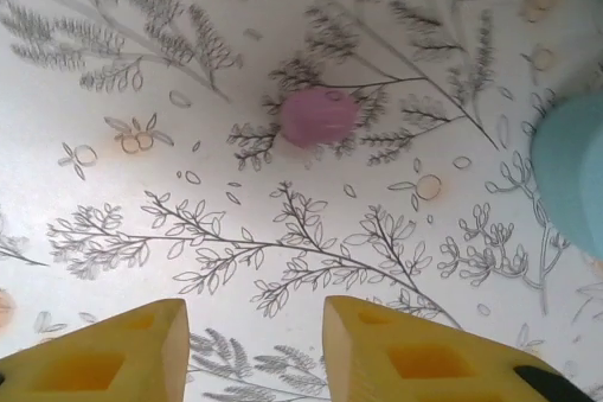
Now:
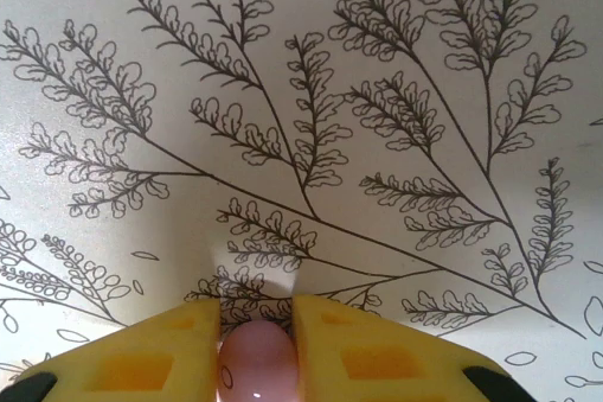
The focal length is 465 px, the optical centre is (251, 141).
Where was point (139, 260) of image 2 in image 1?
[248, 36]
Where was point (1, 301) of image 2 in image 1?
[139, 58]
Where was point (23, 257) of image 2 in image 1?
[170, 21]
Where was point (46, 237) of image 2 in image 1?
[192, 7]
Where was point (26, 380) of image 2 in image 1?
on the gripper
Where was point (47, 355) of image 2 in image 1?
[155, 115]
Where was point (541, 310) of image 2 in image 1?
[476, 121]
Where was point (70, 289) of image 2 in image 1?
[193, 54]
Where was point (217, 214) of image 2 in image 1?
[306, 9]
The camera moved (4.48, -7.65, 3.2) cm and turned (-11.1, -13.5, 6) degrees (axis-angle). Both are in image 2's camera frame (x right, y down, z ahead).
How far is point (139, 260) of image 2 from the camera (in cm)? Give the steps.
In image 1: (248, 36)
Lens distortion: small
Corrected for the turn = (248, 36) rotated by (11.1, 13.5, -6) degrees = (346, -74)
Disparity in y = -74 − 260 = -334 px
Pixels from centre = -74 − 141 = -215 px
Depth = (focal length × move down − pixels from centre × move ahead) ÷ disparity = (465 × (-7.65) − (-215) × 3.2) ÷ (-334) = (-3557.25 − (-688)) ÷ (-334) = -2869.25 ÷ (-334) = 8.6 cm
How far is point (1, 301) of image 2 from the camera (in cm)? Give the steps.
In image 1: (139, 58)
Lens distortion: small
Corrected for the turn = (139, 58) rotated by (11.1, 13.5, -6) degrees = (235, -29)
Disparity in y = -29 − 301 = -330 px
Pixels from centre = -29 − 141 = -170 px
Depth = (focal length × move down − pixels from centre × move ahead) ÷ disparity = (465 × (-7.65) − (-170) × 3.2) ÷ (-330) = (-3557.25 − (-544)) ÷ (-330) = -3013.25 ÷ (-330) = 9.1 cm
